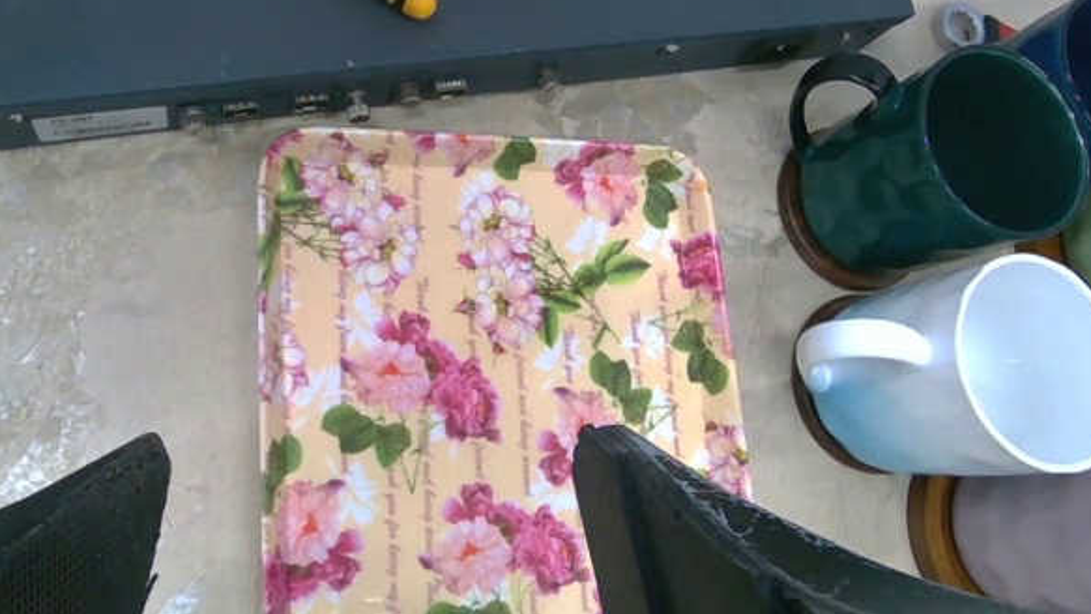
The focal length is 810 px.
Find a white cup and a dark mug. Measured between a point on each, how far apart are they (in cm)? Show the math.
White cup: pixel (962, 373), depth ≈ 30.2 cm
Dark mug: pixel (990, 160), depth ≈ 38.4 cm
Offset across the image ≈ 11.8 cm
Depth offset = 38.4 − 30.2 = 8.2 cm
Total distance = √(offset across the image² + depth offset²) = √(11.8² + 8.2²) = 14.4 cm
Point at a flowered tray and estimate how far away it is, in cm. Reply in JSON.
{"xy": [489, 300], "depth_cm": 35.7}
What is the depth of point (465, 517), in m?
0.332
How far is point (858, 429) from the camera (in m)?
0.359
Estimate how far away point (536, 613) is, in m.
0.331
